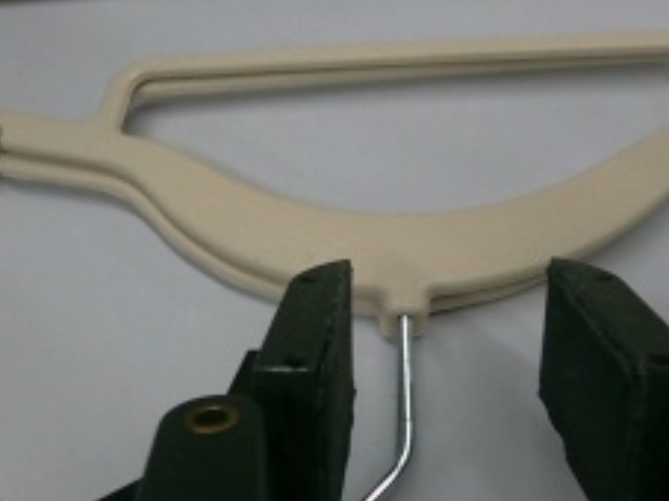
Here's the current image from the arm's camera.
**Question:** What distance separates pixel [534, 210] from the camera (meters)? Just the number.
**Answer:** 0.134

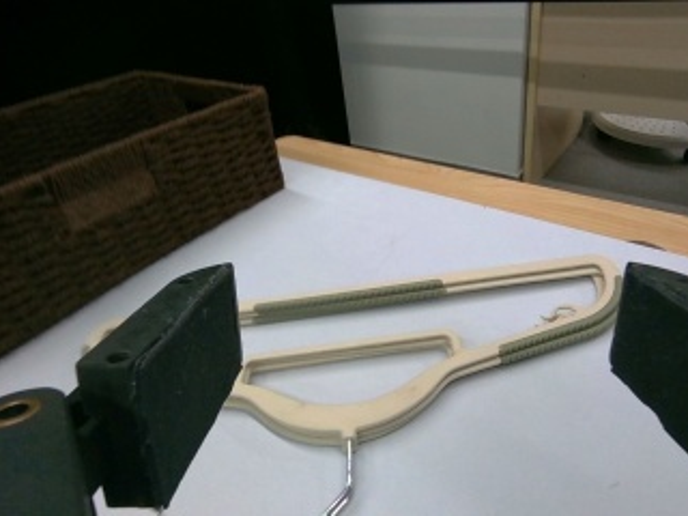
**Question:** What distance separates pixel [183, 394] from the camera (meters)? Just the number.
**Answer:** 0.077

